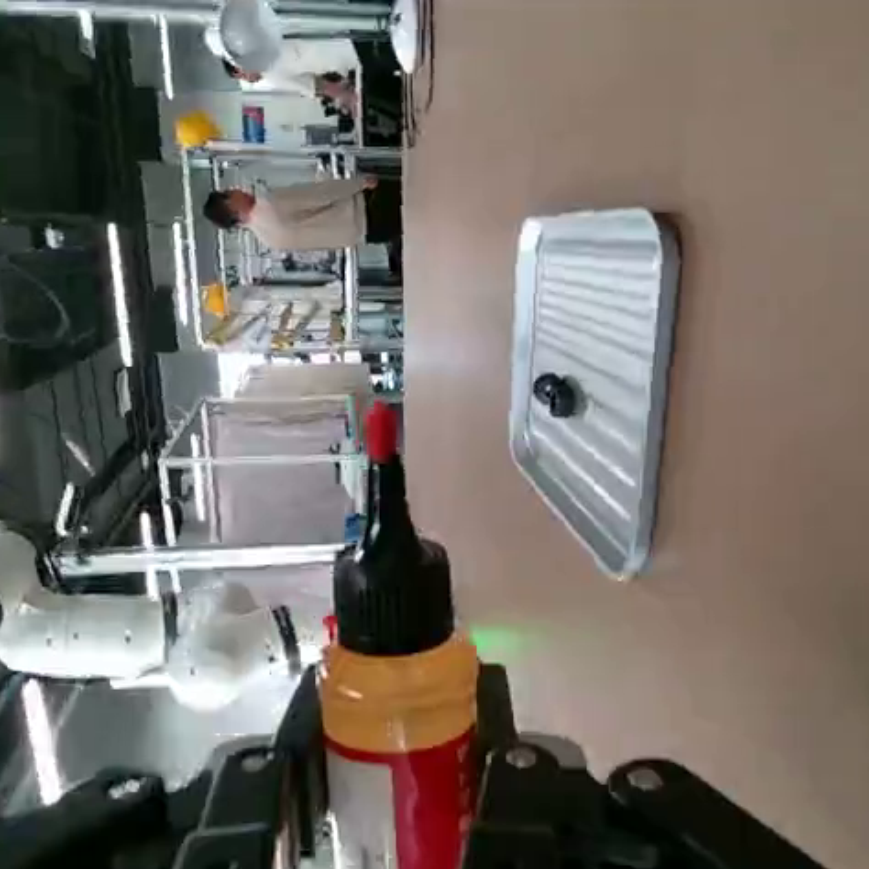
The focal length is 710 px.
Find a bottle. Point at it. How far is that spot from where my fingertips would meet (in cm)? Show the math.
Where the fingertips would meet: pixel (411, 691), depth: about 15.6 cm
Bottle: pixel (396, 682), depth: about 12.5 cm
Ahead = object depth - fingertip depth = 12.5 - 15.6 = -3.1 cm
Right of the fingertips: about -0.1 cm
Down from the fingertips: about -1.2 cm
Straight-line distance = sqrt(ahead^2 + right^2 + down^2) = sqrt((-3.1)^2 + (-0.1)^2 + (-1.2)^2) = 3.3 cm
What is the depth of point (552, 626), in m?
0.557
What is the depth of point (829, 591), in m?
0.241
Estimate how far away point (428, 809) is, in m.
0.126
